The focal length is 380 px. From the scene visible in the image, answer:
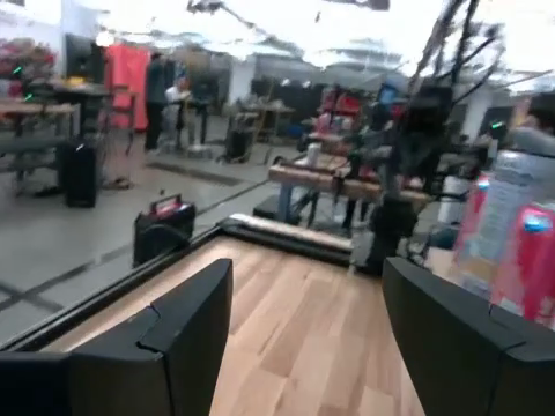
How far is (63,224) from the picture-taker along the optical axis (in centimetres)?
295.2

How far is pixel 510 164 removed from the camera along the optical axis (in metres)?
0.331

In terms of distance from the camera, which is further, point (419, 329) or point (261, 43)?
point (261, 43)

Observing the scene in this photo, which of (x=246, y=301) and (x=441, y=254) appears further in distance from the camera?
(x=246, y=301)

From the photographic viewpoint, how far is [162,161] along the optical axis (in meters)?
5.522

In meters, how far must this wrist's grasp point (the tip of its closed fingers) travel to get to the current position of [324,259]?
0.716

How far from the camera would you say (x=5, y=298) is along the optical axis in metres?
1.925

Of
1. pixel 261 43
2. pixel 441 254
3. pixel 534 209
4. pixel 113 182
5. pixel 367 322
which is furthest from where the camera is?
pixel 261 43

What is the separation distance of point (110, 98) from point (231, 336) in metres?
4.189

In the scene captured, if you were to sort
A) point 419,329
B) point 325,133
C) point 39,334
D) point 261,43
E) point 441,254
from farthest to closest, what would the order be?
point 261,43
point 325,133
point 441,254
point 39,334
point 419,329

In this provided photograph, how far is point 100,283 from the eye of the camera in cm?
218.4

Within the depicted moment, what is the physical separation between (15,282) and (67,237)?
2.303 ft

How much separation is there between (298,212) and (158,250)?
1628mm

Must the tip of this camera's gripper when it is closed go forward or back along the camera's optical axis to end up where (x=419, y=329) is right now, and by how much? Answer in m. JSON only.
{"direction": "back", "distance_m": 0.024}

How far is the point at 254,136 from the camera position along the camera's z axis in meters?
5.474

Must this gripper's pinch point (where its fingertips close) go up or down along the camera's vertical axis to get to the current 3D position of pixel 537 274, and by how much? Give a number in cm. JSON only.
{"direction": "down", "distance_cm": 2.6}

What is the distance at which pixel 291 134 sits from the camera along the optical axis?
5.349 meters

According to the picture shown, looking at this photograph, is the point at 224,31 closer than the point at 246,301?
No

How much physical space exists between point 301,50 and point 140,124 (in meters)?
2.533

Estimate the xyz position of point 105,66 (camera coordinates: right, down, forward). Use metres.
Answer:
(-1.961, -1.618, 4.260)

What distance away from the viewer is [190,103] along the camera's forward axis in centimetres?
550.3

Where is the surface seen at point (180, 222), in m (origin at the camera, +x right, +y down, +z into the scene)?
(-0.642, 0.096, 2.491)

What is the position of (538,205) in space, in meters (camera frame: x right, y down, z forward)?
(0.190, -0.002, 0.270)

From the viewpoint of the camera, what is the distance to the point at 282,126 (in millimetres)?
5350

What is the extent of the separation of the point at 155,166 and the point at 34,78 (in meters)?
1.994

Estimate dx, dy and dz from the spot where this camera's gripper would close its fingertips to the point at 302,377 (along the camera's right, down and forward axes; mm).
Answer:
(20, 186, 343)

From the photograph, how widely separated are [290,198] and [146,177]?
10.761ft
